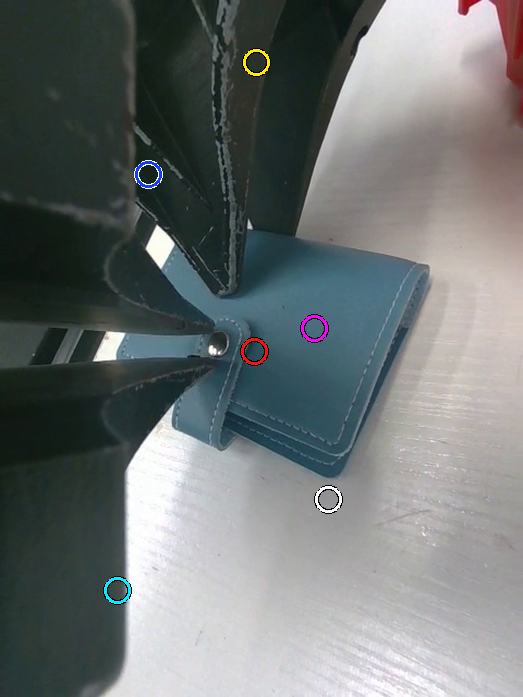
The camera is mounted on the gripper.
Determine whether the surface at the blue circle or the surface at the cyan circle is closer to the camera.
the surface at the cyan circle
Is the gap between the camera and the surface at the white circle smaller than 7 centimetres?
no
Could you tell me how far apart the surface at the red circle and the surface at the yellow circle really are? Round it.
approx. 9 centimetres
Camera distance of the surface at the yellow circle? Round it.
approx. 11 centimetres
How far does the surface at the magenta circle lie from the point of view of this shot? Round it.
approx. 16 centimetres
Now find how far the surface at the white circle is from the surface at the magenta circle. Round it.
approx. 6 centimetres
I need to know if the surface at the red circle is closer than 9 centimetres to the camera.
no
